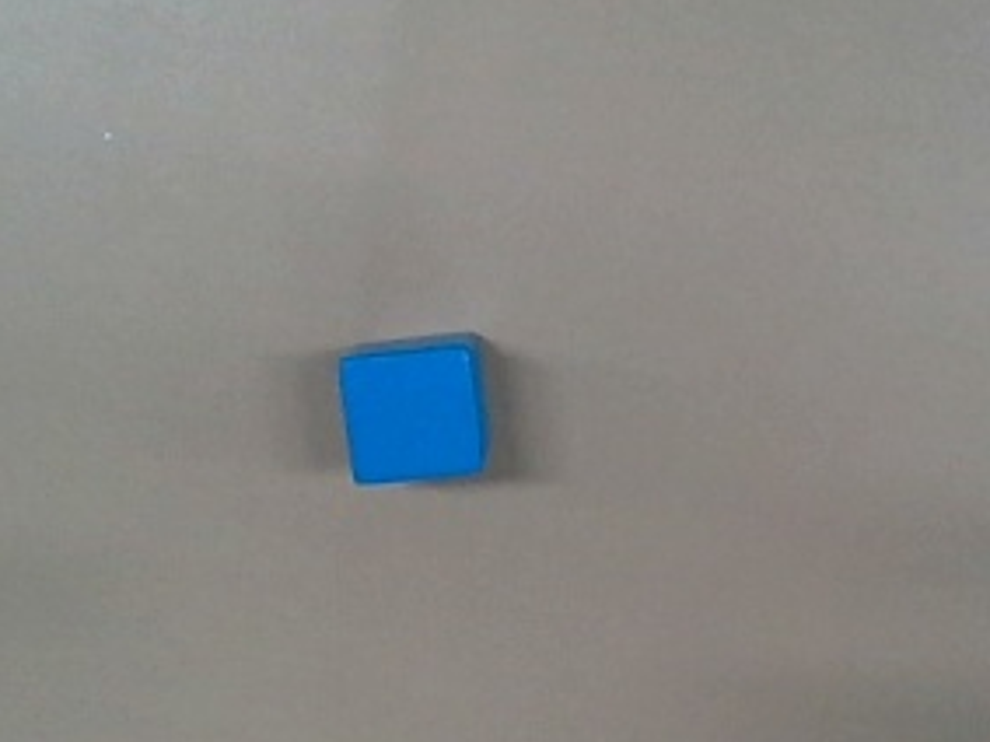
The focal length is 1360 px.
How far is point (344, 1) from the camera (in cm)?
52.6
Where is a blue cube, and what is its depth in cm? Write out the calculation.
Position in the image: (414, 397)
Endpoints: (343, 418), (489, 403)
Apparent span = √((489 - 343)² + (418 - 403)²) = 147 px
Physical span ≈ 5.5 cm
Distance = focal length × physical span / apparent span = 1360 × 5.5 / 147 = 50.9 cm
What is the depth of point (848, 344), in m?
0.544
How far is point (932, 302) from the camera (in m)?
0.540
